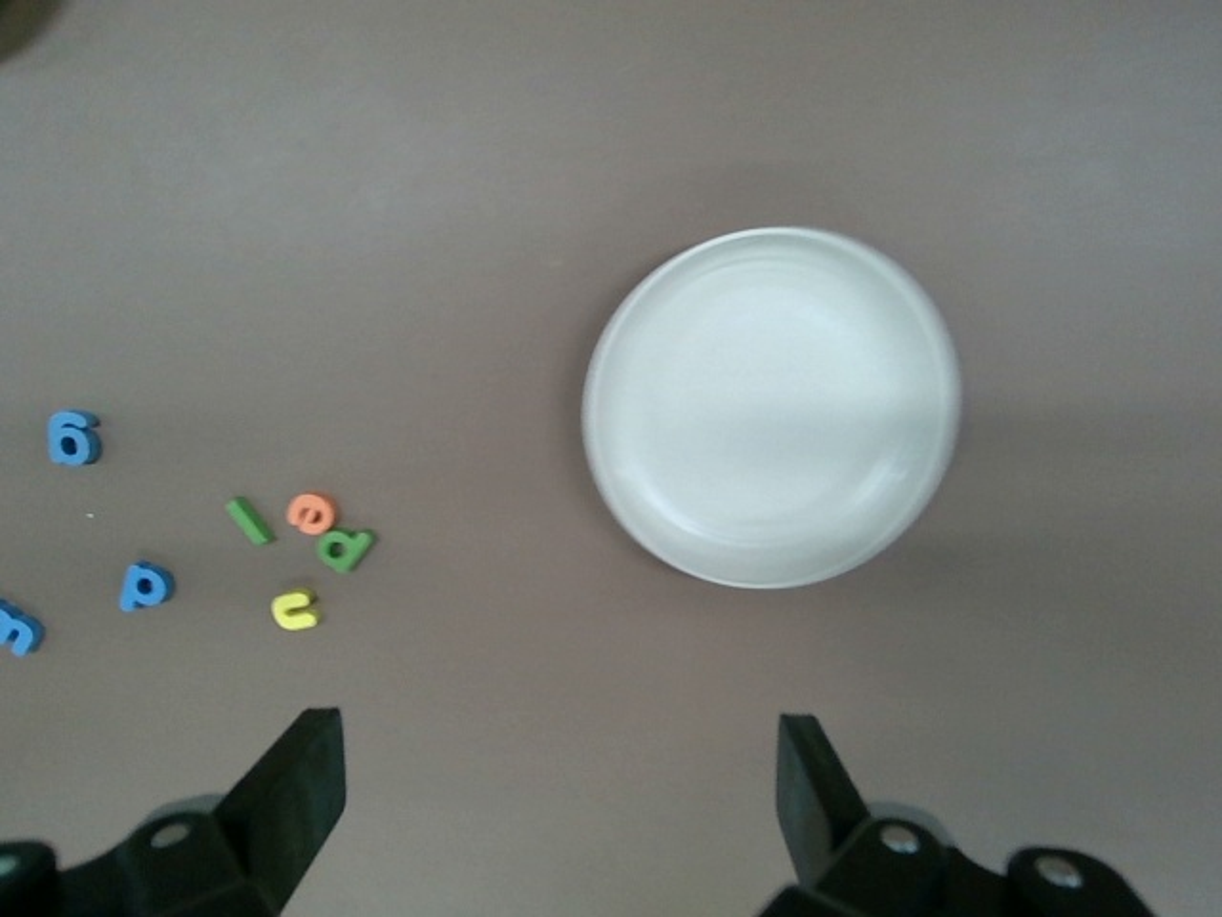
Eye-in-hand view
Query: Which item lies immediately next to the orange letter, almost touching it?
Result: A green letter piece
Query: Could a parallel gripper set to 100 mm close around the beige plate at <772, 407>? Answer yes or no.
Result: no
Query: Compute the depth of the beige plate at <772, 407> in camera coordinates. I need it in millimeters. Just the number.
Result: 420
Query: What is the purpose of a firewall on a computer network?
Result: A firewall monitors network traffic and blocks connections that its rules do not permit.
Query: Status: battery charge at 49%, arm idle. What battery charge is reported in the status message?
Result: The reported battery charge is 49%.
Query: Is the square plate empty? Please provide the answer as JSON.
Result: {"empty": true, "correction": "The plate is round, not square."}
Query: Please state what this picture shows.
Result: The picture shows a white plate and several small, colourful letter- or number-shaped pieces on a plain greyish-brown surface, with two black gripper fingers at the bottom edge.
